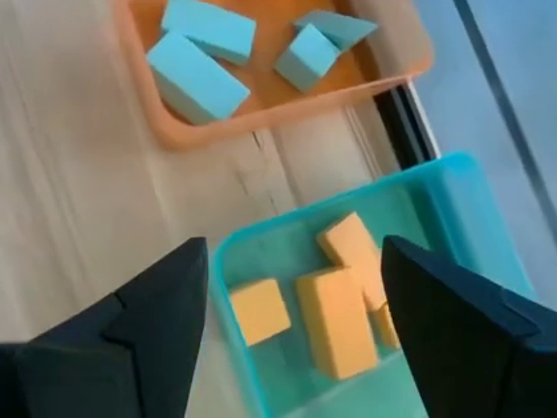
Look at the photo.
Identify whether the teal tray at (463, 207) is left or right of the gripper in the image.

Right, judging by the image.

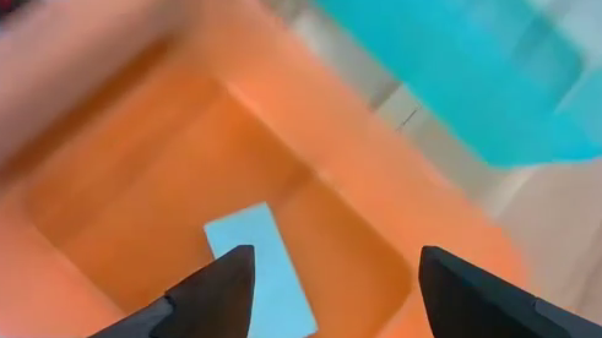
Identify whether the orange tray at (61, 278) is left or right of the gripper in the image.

Left, judging by the image.

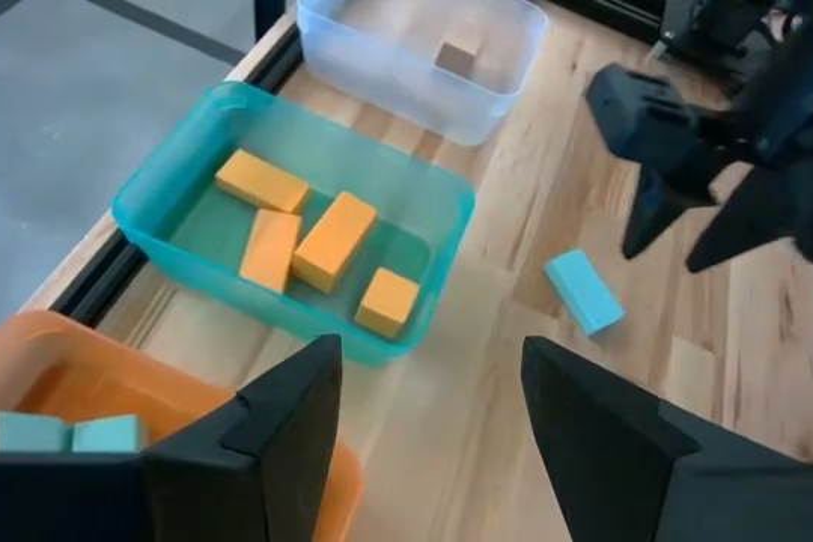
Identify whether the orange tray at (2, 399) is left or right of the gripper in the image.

Left, judging by the image.

